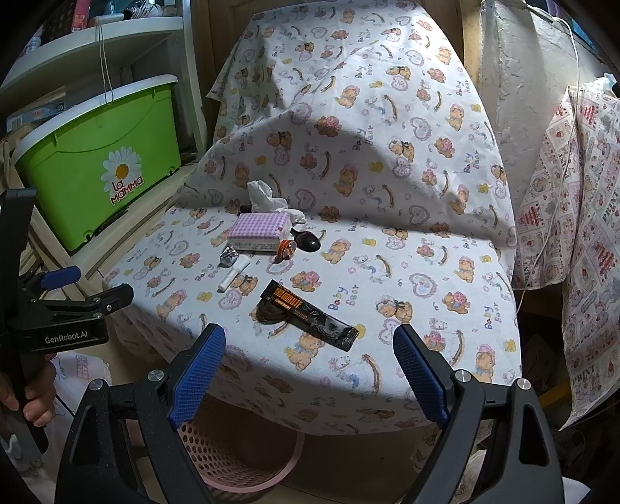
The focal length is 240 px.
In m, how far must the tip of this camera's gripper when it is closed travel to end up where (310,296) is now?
0.12

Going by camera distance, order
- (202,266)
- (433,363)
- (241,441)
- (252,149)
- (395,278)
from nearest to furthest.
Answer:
(433,363) < (395,278) < (202,266) < (252,149) < (241,441)

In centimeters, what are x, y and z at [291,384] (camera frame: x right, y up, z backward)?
(-1.7, -11.1, -19.5)

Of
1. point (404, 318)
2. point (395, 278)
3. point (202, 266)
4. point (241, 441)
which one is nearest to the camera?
point (404, 318)

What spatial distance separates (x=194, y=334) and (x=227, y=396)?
189 millimetres

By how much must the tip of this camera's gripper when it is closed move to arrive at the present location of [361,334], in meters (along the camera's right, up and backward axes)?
(0.046, -0.031, -0.078)

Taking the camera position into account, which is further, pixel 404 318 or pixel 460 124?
pixel 460 124

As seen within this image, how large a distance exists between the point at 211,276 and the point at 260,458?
470 mm

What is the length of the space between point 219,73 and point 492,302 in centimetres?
69.8

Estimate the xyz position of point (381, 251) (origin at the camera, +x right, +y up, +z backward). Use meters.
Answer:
(0.090, 0.011, -0.289)

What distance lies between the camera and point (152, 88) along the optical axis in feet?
1.15

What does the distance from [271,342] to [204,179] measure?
11.91 inches

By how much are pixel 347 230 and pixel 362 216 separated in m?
0.04

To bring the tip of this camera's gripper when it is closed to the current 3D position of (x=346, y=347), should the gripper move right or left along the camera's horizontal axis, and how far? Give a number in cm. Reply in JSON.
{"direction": "right", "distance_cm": 3.1}

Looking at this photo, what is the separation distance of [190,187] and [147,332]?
0.26 metres

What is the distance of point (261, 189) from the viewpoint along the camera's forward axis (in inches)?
13.00

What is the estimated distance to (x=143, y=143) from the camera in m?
0.41

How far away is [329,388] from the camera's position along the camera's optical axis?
179 millimetres

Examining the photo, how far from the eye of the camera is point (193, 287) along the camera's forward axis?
0.26 meters

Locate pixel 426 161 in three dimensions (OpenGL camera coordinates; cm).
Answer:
(15.7, 13.3, -27.3)

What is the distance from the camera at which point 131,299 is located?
0.549 ft

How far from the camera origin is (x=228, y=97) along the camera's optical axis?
42.9cm

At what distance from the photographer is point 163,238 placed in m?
0.35

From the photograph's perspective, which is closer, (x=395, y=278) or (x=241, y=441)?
(x=395, y=278)

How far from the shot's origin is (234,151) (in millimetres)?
325

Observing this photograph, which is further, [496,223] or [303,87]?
[303,87]

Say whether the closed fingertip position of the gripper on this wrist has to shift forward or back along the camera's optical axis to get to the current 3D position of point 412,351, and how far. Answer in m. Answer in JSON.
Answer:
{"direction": "back", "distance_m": 0.043}
